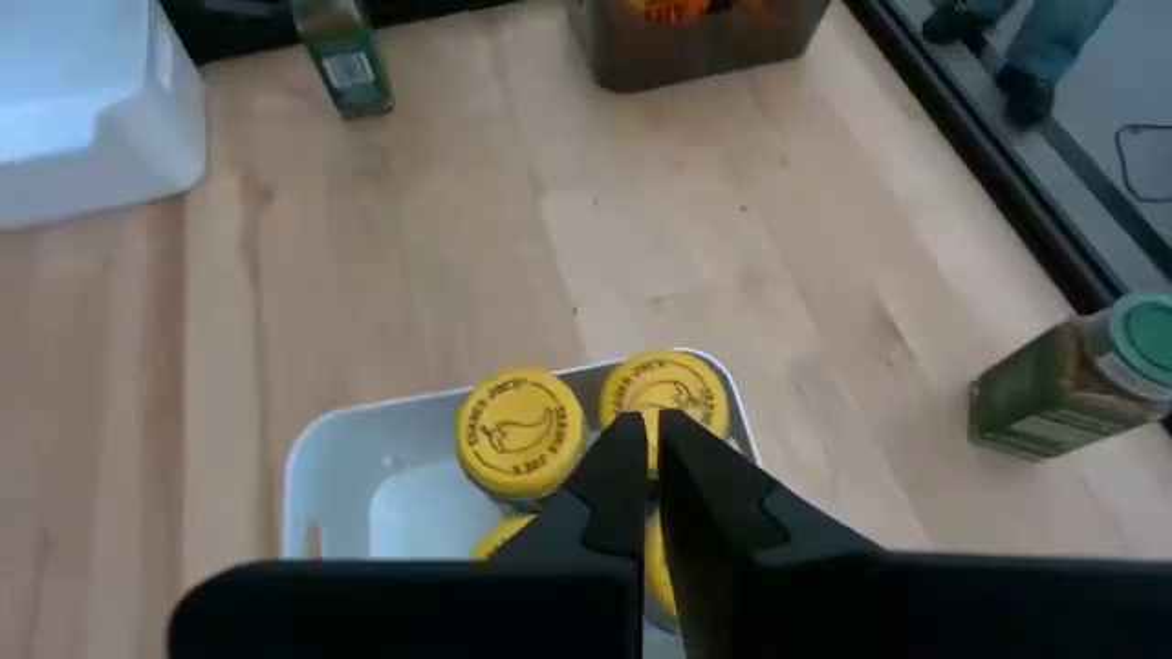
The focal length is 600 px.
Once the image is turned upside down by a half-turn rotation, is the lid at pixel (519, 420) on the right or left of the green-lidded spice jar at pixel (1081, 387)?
right
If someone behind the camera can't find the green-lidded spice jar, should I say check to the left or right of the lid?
right
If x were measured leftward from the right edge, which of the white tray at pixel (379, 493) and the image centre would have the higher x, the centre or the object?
the object
